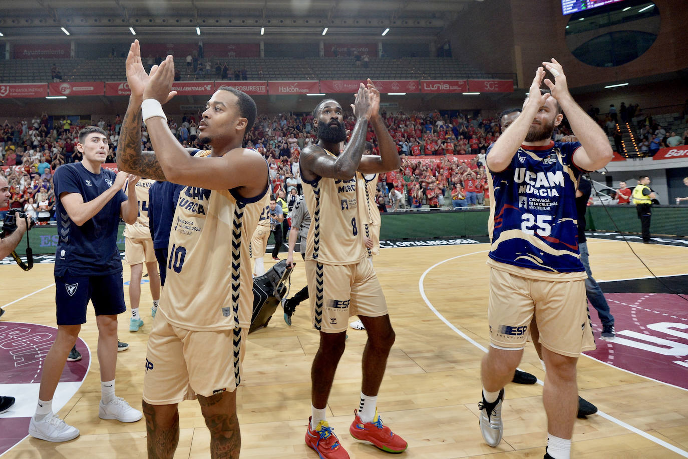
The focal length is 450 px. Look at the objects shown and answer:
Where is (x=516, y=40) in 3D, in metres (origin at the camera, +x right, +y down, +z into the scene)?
(9.34, -10.25, 24.19)

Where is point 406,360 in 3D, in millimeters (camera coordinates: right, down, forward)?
(624, 1303, 4426)

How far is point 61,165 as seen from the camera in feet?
10.4

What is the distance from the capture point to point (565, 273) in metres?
2.39

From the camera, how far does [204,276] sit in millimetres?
1965

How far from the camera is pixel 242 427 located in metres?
3.15

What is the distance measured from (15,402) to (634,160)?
25.7 m

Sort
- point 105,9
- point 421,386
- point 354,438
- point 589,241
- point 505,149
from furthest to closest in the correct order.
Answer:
point 105,9 > point 589,241 > point 421,386 > point 354,438 > point 505,149

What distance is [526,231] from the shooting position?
8.16ft

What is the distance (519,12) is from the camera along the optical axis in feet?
79.0

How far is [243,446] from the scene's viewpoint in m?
2.88

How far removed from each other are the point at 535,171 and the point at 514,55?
25250 millimetres

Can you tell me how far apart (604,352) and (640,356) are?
302 mm

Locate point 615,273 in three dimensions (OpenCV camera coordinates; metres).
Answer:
(5.21, 0.84, 8.56)

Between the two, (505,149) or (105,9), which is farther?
(105,9)

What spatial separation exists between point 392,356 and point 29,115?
28088 millimetres

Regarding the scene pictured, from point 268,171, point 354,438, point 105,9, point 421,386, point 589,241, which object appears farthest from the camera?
point 105,9

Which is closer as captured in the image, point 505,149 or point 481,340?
point 505,149

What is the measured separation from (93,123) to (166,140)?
88.4ft

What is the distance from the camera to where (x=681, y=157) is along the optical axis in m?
20.2

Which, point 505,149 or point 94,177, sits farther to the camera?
point 94,177

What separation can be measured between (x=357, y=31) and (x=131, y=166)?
29272 millimetres

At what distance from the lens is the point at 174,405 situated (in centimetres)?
199
